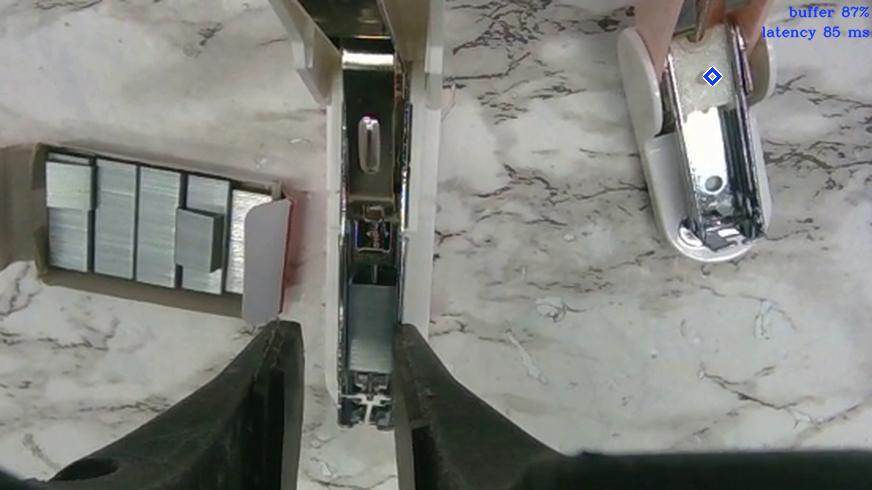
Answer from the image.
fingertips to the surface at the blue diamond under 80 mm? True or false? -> false
